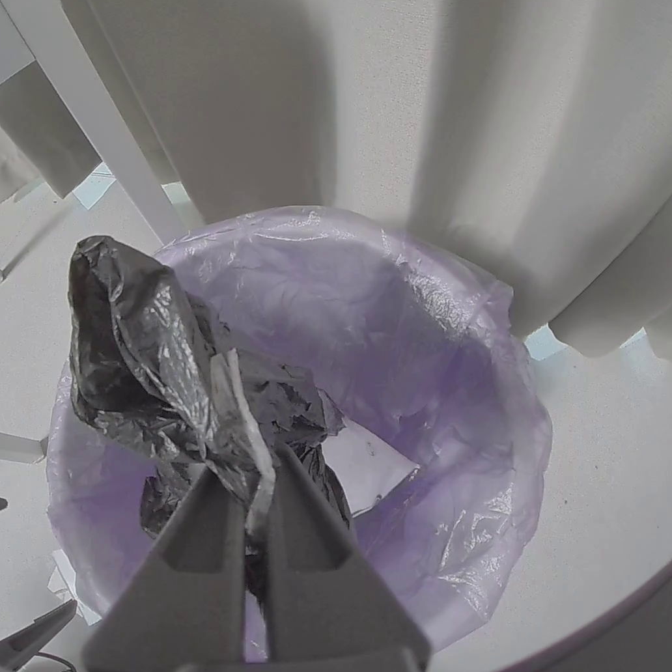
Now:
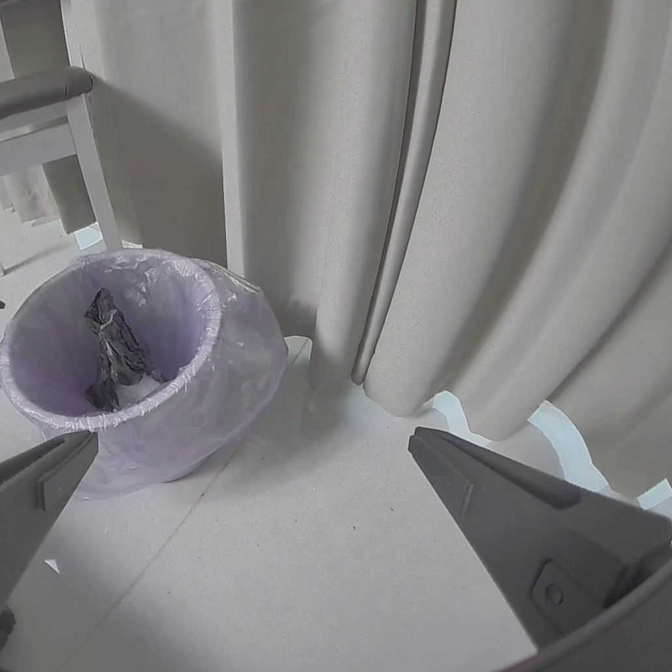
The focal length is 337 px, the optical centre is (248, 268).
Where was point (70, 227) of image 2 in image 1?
[64, 187]
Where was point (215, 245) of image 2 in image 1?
[304, 162]
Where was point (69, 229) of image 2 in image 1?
[63, 190]
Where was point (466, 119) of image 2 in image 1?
out of view
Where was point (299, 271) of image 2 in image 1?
[476, 186]
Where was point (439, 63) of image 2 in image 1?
out of view
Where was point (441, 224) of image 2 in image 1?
out of view
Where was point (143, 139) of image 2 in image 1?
[155, 4]
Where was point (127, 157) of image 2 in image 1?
[132, 48]
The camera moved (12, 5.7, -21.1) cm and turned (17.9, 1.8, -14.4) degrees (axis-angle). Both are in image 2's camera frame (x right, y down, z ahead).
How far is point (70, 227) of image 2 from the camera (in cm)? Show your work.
In image 1: (64, 187)
Lens distortion: too large to triangulate
Depth: about 84.1 cm
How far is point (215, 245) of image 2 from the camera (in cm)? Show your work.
In image 1: (304, 162)
Lens distortion: small
With the camera's turn undone = (304, 162) rotated by (-17.9, -1.8, 14.4) degrees = (302, 285)
Shift in x = 302 - 215 = 87 px
Pixels from centre = 302 - 248 = 54 px
Depth = (focal length * move right - pixels from centre * move ahead) / shift = (337 * 12 - 54 * (-21.1)) / 87 = (4044 - (-1139.4)) / 87 = 5183.4 / 87 = 59.6 cm
